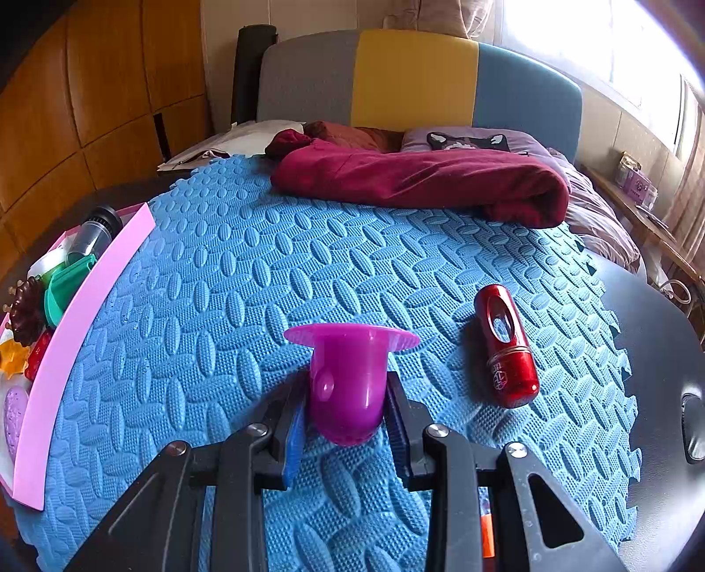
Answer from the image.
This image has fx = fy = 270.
Between the surface at column 165, row 272 and the surface at column 371, row 189, what's the distance?
A) 14.7 inches
B) 7.7 inches
Answer:
B) 7.7 inches
Let me know how far beyond the surface at column 165, row 272 the surface at column 371, row 189 sits along the viewing direction.
A) 6.8 inches
B) 3.7 inches
C) 2.0 inches
Answer:
C) 2.0 inches
I want to know how far the surface at column 287, row 236 is from the camera.
A) 8.3 inches
B) 4.0 inches
C) 1.0 inches
D) 2.0 inches
Answer:
A) 8.3 inches
